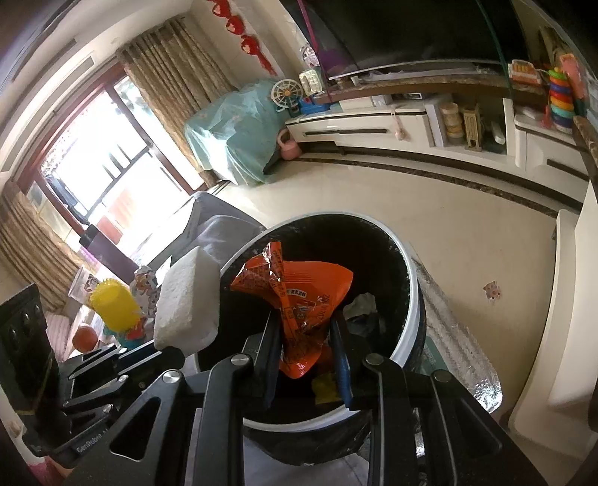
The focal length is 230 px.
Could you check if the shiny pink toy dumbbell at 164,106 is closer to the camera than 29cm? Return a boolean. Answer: This photo doesn't show any shiny pink toy dumbbell.
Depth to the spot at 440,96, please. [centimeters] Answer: ~69.9cm
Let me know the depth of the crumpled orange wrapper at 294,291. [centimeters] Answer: ~11.8cm
